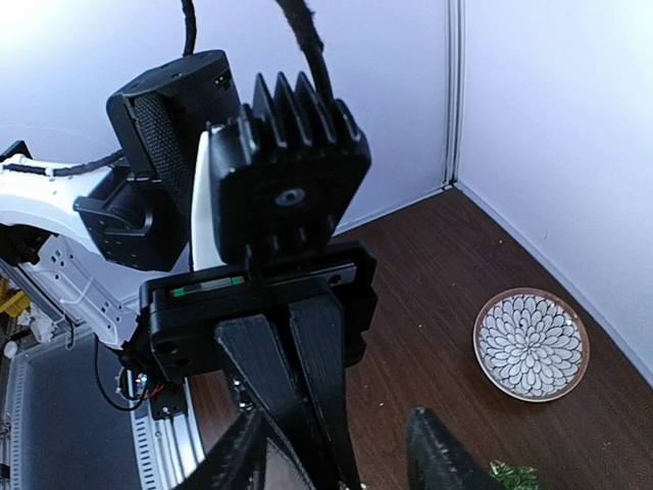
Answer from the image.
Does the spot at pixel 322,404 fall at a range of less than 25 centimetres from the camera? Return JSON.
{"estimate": true}
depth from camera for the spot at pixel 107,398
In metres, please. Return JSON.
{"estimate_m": 0.517}
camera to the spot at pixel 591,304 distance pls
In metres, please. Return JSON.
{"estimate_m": 0.536}
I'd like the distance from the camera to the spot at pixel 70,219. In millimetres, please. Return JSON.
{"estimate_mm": 210}
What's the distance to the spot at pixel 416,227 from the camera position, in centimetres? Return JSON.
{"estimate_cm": 73.0}
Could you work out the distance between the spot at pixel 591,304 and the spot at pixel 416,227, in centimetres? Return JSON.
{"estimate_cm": 40.7}
